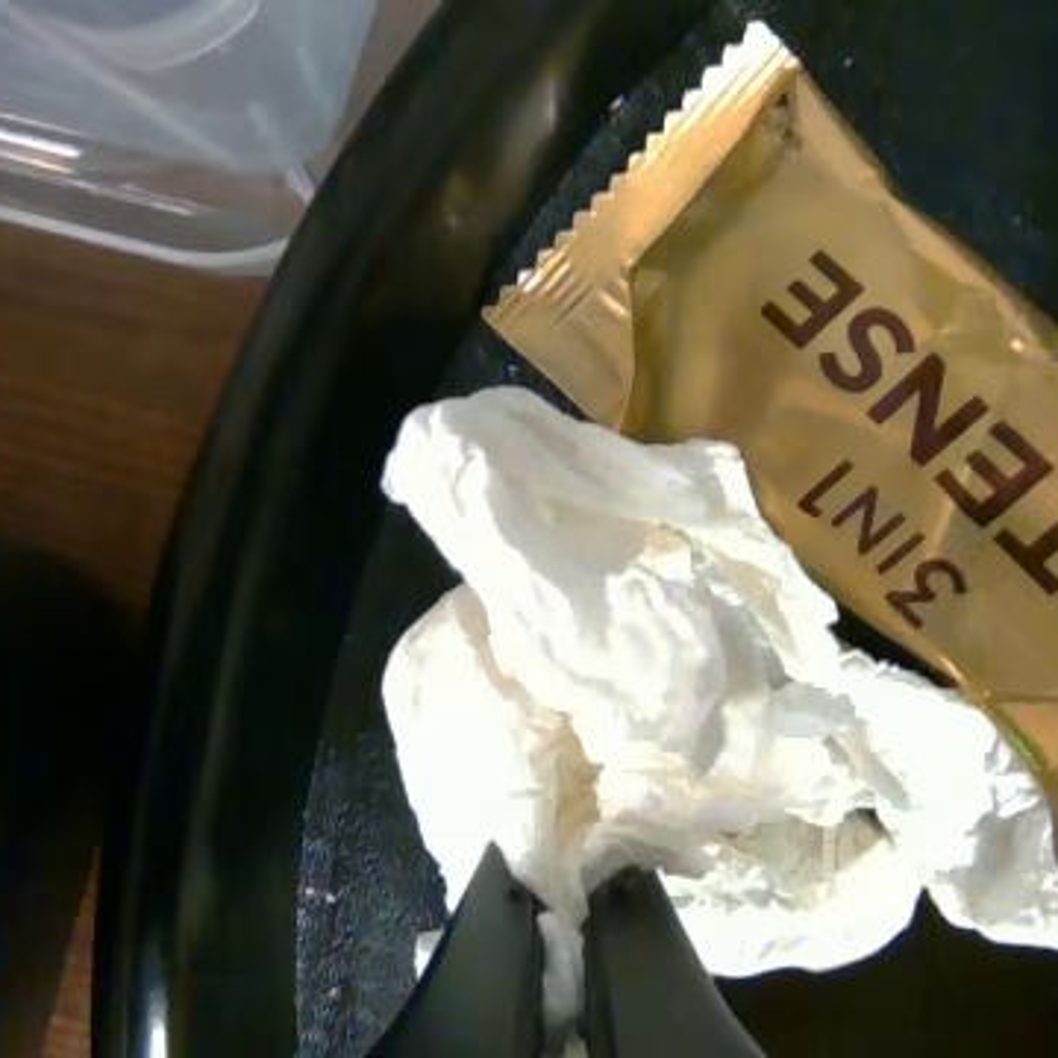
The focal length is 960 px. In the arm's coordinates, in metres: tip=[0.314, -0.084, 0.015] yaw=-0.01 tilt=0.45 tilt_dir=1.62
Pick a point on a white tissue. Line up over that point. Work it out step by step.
White tissue: pixel (642, 718)
Going straight down, the gripper lands at: (571, 805)
Error right in the image ≈ 0.007 m
Error up in the image ≈ 0.017 m
Image right, in the arm's axes = (cos(yaw), sin(yaw)) = (cos(-0.01), sin(-0.01)) = (1.000, -0.010)
Image up, in the arm's axes = (-sin(yaw), cos(yaw)) = (0.010, 1.000)
Move = error right × image right + error up × image up = 0.007 × (1.000, -0.010) + 0.017 × (0.010, 1.000) = (0.007, 0.017) m
Target = tip + move = (0.314, -0.084) + (0.007, 0.017) = (0.321, -0.067) m
Length of the move = √(0.007² + 0.017²) = 0.018 m
Lined up before moving (within 0.02 m)? 0.018 < 0.02, so yes
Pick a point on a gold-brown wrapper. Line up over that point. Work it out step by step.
Gold-brown wrapper: pixel (753, 310)
Going straight down, the gripper lands at: (571, 805)
Error right in the image ≈ 0.018 m
Error up in the image ≈ 0.056 m
Image right, in the arm's axes = (cos(yaw), sin(yaw)) = (cos(-0.01), sin(-0.01)) = (1.000, -0.010)
Image up, in the arm's axes = (-sin(yaw), cos(yaw)) = (0.010, 1.000)
Move = error right × image right + error up × image up = 0.018 × (1.000, -0.010) + 0.056 × (0.010, 1.000) = (0.019, 0.056) m
Target = tip + move = (0.314, -0.084) + (0.019, 0.056) = (0.333, -0.028) m
Length of the move = √(0.019² + 0.056²) = 0.059 m
Lined up before moving (within 0.02 m)? 0.059 ≥ 0.02, so no
